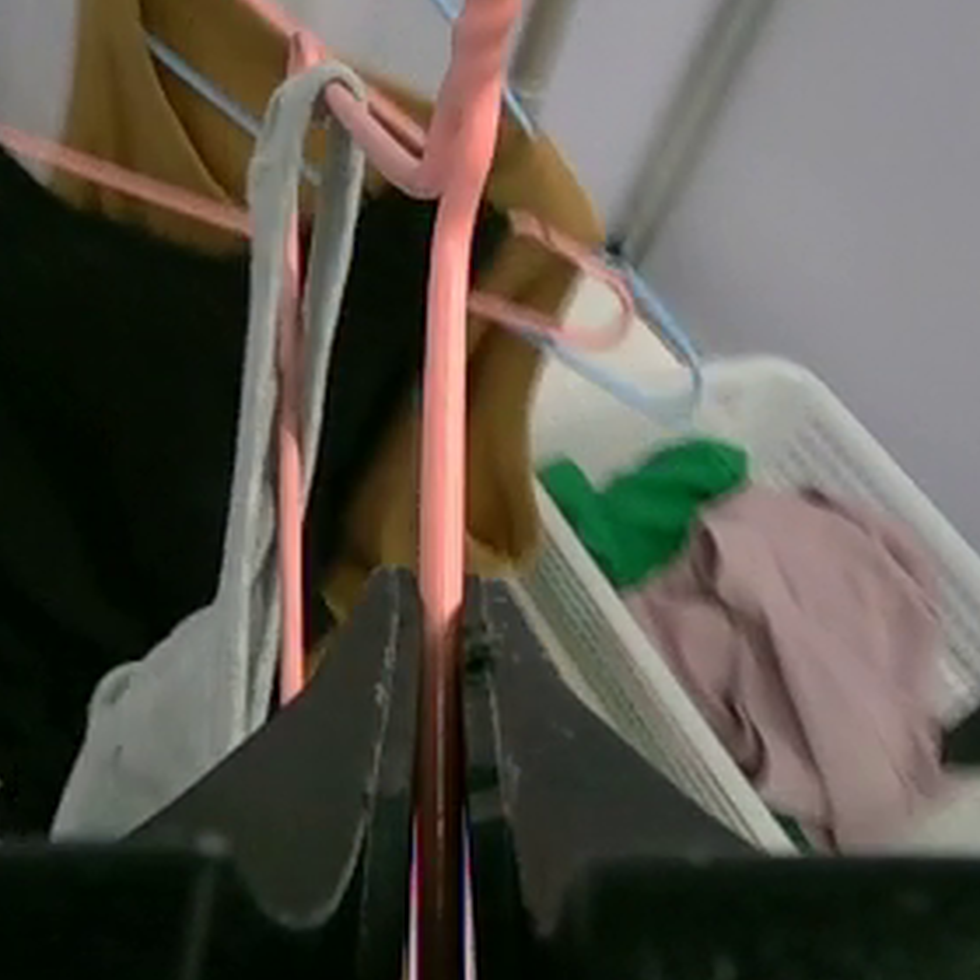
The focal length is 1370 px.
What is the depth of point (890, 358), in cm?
101.2
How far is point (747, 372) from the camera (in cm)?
91.8
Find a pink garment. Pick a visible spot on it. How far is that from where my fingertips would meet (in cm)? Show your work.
Where the fingertips would meet: at (453, 599), depth: about 14.9 cm
Pink garment: at (796, 617), depth: about 79.9 cm
Forward = object depth - fingertip depth = 79.9 - 14.9 = 65.0 cm
Right of the fingertips: about 19.3 cm
Down from the fingertips: about 9.5 cm
Distance = sqrt(forward^2 + right^2 + down^2) = sqrt(65.0^2 + 19.3^2 + 9.5^2) = 68.5 cm
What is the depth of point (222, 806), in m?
0.08
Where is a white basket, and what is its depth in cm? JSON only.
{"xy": [764, 407], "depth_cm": 93.0}
